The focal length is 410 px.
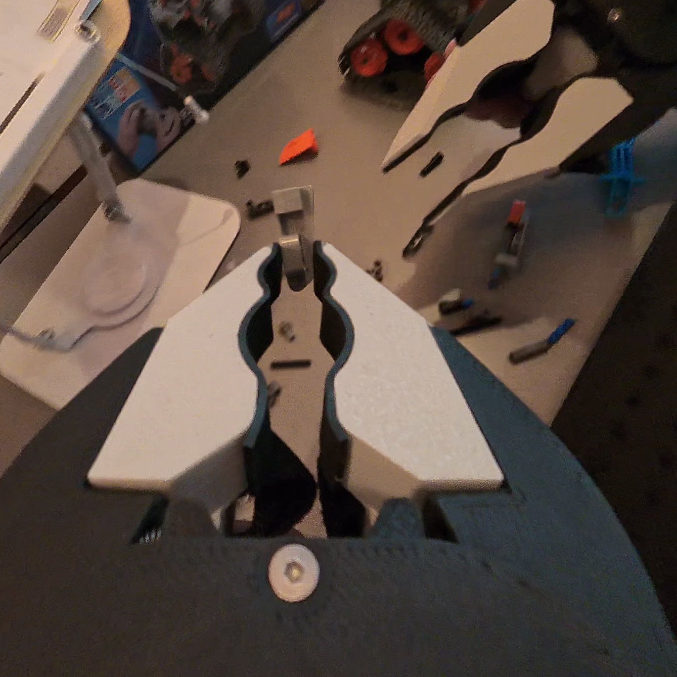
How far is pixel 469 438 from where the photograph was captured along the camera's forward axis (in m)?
0.075

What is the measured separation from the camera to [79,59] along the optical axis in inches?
8.08

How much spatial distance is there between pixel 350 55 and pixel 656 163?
278 mm

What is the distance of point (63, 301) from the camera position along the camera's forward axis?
35.7cm

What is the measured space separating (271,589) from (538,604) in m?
0.031

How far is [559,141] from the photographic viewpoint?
0.635 ft

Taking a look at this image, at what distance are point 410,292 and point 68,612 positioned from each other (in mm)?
295

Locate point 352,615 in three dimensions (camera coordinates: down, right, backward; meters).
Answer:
(0.030, 0.001, -0.050)

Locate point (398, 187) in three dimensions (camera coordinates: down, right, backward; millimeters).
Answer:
(-136, 51, -354)

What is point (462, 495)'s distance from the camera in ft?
0.221

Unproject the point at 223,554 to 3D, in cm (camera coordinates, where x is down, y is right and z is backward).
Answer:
(2.6, -1.5, -5.3)

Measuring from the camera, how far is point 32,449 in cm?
6.5

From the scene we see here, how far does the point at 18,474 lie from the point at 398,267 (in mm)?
295

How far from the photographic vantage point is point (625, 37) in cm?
17.9

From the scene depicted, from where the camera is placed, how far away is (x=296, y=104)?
0.405 metres

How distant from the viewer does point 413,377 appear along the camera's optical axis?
8.5 centimetres
